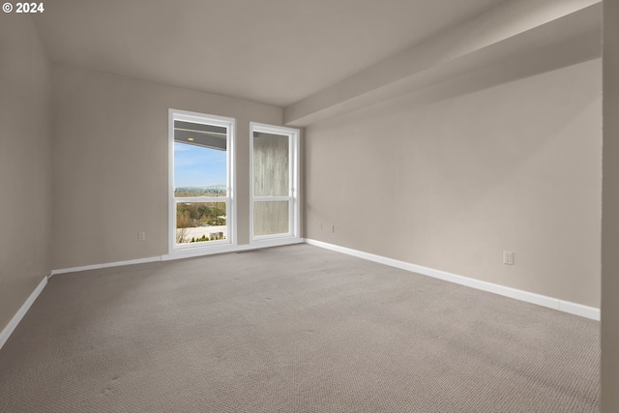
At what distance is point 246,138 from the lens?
514 centimetres

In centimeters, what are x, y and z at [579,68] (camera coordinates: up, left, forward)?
(115, -225, 247)

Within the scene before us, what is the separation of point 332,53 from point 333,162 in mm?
2018

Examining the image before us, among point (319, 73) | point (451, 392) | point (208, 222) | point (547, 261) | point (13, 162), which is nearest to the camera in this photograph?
point (451, 392)

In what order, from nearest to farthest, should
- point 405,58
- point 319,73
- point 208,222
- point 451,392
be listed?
1. point 451,392
2. point 405,58
3. point 319,73
4. point 208,222

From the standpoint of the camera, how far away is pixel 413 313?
252cm

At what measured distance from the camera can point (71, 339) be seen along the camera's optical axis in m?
2.05

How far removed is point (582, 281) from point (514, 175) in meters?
1.06

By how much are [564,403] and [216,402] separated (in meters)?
1.69

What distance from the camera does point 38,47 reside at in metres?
3.00

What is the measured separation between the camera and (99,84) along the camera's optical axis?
12.6 ft

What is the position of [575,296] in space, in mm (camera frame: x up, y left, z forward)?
(-766, -2268, 2535)

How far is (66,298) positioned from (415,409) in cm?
315

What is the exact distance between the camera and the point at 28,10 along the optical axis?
254cm

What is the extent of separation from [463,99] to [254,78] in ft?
8.79

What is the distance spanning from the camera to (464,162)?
10.8ft

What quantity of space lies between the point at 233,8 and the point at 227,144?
8.72 ft

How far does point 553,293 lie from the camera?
105 inches

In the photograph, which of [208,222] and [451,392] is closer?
[451,392]

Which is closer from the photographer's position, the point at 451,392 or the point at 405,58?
the point at 451,392

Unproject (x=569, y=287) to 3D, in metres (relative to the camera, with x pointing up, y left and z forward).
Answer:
(-0.70, -2.24, 2.57)

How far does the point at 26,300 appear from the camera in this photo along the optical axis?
2.56 metres
